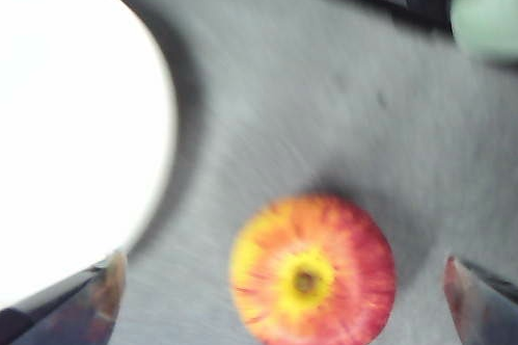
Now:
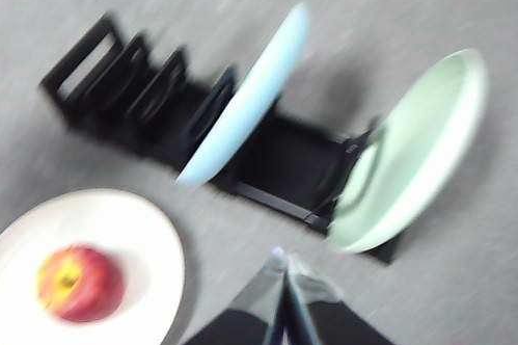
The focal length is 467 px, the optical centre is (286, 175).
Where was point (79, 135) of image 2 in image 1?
out of view
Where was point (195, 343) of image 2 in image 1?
on the gripper
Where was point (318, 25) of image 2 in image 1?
out of view
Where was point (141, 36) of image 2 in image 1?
out of view
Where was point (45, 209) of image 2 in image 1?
out of view
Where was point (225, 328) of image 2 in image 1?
on the gripper
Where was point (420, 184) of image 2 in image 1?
out of view
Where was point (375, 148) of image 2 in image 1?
out of view
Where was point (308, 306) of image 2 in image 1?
on the gripper
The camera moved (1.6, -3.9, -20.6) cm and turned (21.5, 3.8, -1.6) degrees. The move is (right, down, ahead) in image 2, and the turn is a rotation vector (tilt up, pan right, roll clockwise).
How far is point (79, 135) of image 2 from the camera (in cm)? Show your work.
Match in image 1: out of view, so can't triangulate
Estimated depth ≈ 56.7 cm
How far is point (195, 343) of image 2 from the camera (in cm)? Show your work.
Match in image 1: it moves with the camera, so can't triangulate
Estimated depth ≈ 8.3 cm
